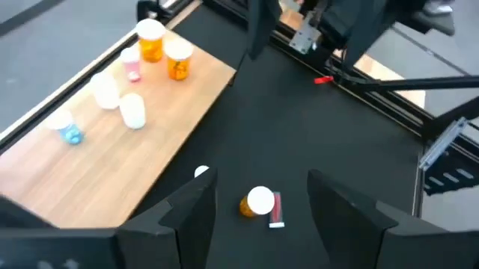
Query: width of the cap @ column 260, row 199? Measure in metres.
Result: About 0.044 metres across.
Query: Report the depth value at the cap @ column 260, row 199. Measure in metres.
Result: Its depth is about 0.385 metres.
